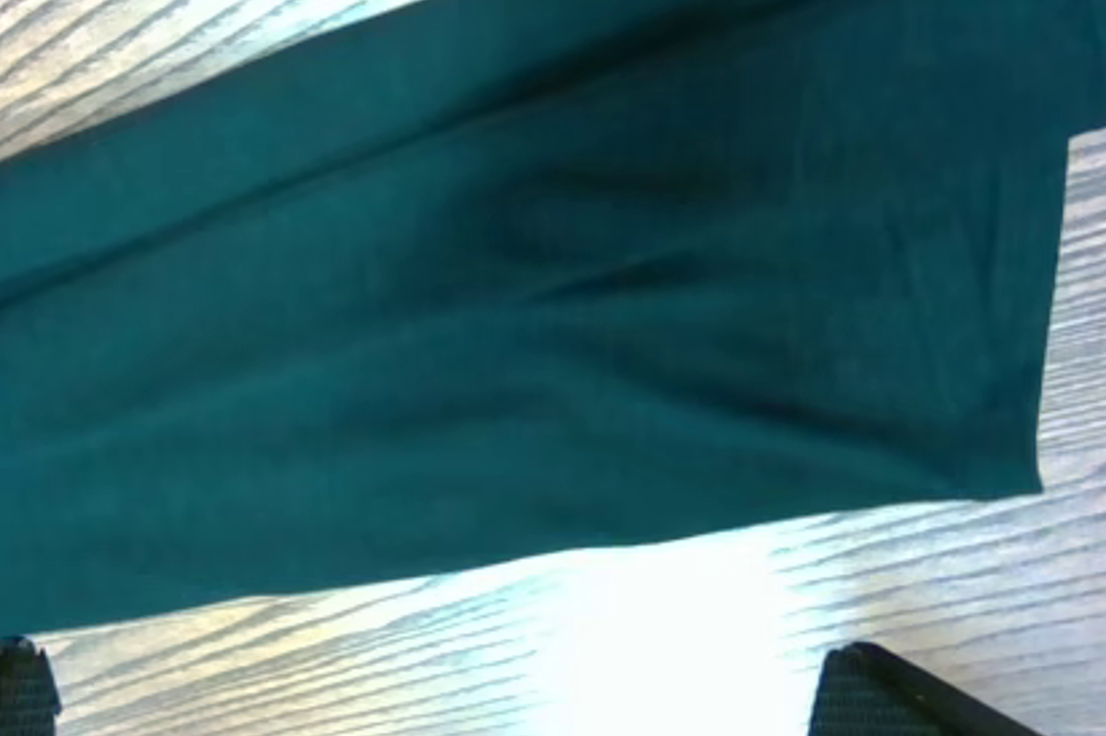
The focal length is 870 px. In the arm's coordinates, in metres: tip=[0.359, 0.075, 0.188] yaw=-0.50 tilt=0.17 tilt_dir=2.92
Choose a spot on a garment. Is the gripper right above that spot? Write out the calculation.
Garment: pixel (562, 272)
Spot straight below the gripper: (537, 196)
Gap right in the picture: about 0.009 m
Gap up in the picture: about -0.023 m
Picture right, in the arm's axes = (cos(yaw), sin(yaw)) = (cos(-0.50), sin(-0.50)) = (0.878, -0.479)
Picture up, in the arm's axes = (-sin(yaw), cos(yaw)) = (0.479, 0.878)
Move = gap right * picture right + gap up * picture up = 0.009 * (0.878, -0.479) + (-0.023) * (0.479, 0.878) = (-0.003, -0.025) m
Goal = tip + move = (0.359, 0.075) + (-0.003, -0.025) = (0.356, 0.050) m
Distance to move = sqrt((-0.003)^2 + (-0.025)^2) = 0.025 m
Lined up (within 0.02 m)? 0.025 >= 0.02, so no
